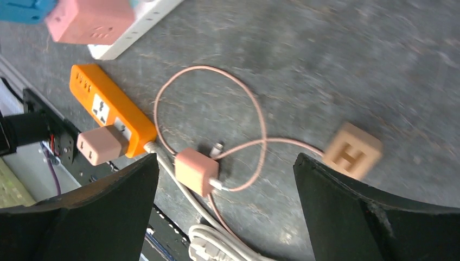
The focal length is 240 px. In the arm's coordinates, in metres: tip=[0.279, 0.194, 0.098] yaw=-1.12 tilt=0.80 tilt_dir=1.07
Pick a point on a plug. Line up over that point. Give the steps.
Plug: at (102, 143)
Spot straight below the gripper: (276, 127)
Gap right in the image ≈ -0.197 m
Gap up in the image ≈ -0.032 m
Image right, in the arm's axes = (cos(yaw), sin(yaw)) = (cos(-1.12), sin(-1.12)) = (0.436, -0.900)
Image up, in the arm's axes = (-sin(yaw), cos(yaw)) = (0.900, 0.436)
Move = gap right × image right + gap up × image up = -0.197 × (0.436, -0.900) + (-0.032) × (0.900, 0.436) = (-0.115, 0.163) m
Target = tip + move = (0.279, 0.194) + (-0.115, 0.163) = (0.164, 0.357) m
Distance to move = √((-0.115)² + 0.163²) = 0.199 m
Lined up before moving (within 0.02 m)? 0.199 ≥ 0.02, so no
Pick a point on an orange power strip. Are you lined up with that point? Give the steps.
Orange power strip: at (95, 89)
Spot straight below the gripper: (276, 127)
Gap right in the image ≈ -0.248 m
Gap up in the image ≈ 0.027 m
Image right, in the arm's axes = (cos(yaw), sin(yaw)) = (cos(-1.12), sin(-1.12)) = (0.436, -0.900)
Image up, in the arm's axes = (-sin(yaw), cos(yaw)) = (0.900, 0.436)
Move = gap right × image right + gap up × image up = -0.248 × (0.436, -0.900) + 0.027 × (0.900, 0.436) = (-0.084, 0.235) m
Target = tip + move = (0.279, 0.194) + (-0.084, 0.235) = (0.195, 0.429) m
Distance to move = √((-0.084)² + 0.235²) = 0.250 m
Lined up (within 0.02 m)? 0.250 ≥ 0.02, so no
